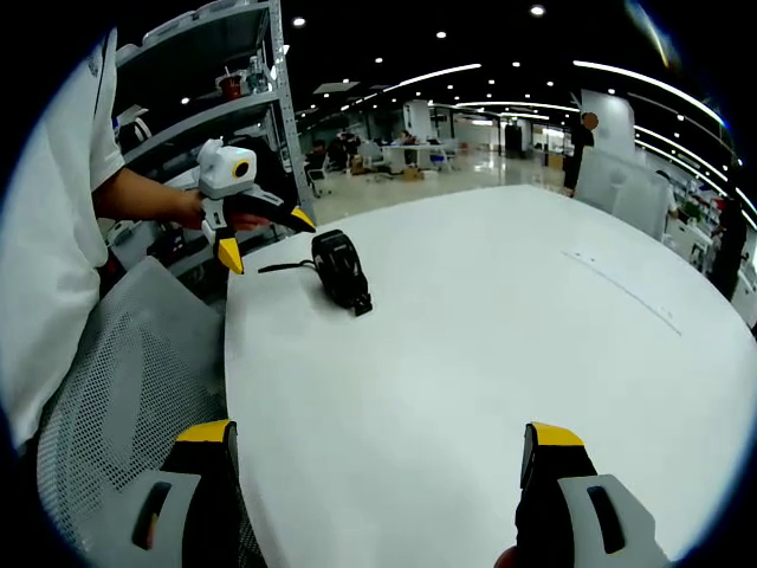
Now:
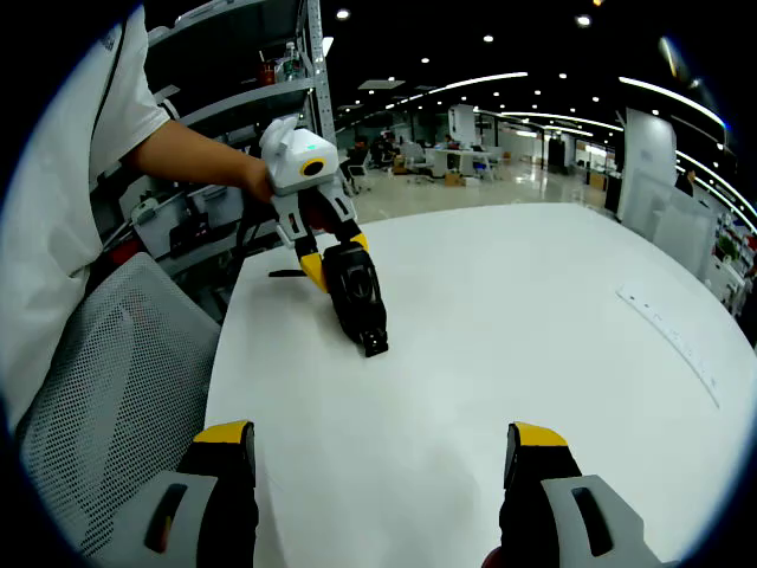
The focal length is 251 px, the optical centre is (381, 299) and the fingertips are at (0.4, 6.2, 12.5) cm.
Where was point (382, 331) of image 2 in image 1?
[366, 295]
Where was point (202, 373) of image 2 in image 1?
[216, 364]
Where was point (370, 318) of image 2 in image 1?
[356, 288]
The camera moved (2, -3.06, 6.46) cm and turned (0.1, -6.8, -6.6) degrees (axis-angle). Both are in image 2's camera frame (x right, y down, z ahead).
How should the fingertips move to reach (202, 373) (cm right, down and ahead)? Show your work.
Same point in image 1: (216, 364)
Lens distortion: too large to triangulate
Depth by eye: about 24.9 cm
Right of the camera: about -22.7 cm
Down from the camera: about 9.4 cm
From the fingertips = (right, down, depth) - fingertips = (-22.7, 9.4, 24.9) - (0.4, 6.2, 12.5) = (-23.1, 3.2, 12.4) cm
Between the fingers? no
